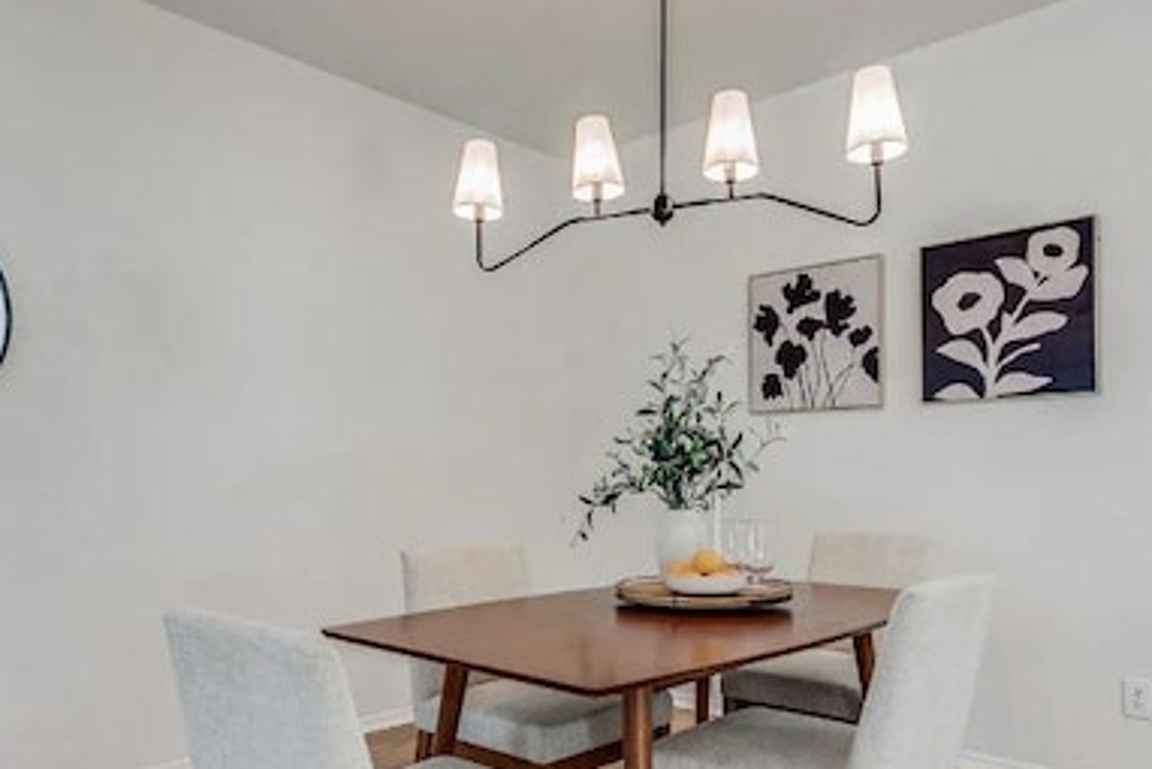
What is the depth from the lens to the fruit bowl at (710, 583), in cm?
223.0
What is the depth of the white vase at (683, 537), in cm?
235.5
